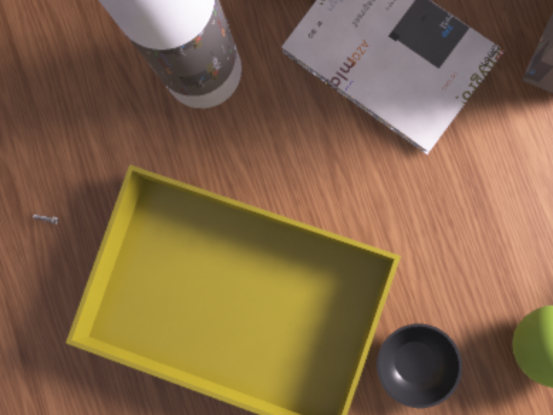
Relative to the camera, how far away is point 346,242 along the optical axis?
563 millimetres

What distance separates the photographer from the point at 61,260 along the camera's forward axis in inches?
24.92

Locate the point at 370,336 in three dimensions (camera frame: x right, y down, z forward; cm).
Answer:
(9.3, 12.8, 54.8)

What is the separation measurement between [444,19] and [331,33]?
12.1 centimetres

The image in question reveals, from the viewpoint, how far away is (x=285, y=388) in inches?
23.14

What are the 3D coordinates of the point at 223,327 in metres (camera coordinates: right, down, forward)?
(-0.057, 0.131, 0.603)

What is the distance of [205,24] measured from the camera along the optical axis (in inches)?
19.32

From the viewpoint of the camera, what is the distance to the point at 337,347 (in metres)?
0.589

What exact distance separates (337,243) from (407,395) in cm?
17.5

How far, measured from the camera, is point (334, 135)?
2.055 ft

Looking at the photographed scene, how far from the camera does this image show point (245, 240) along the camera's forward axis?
0.615 m

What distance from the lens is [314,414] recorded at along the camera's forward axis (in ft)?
1.906

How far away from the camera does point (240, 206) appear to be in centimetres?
57.8

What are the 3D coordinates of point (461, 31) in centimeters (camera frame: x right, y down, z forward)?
(19.8, -18.7, 61.7)
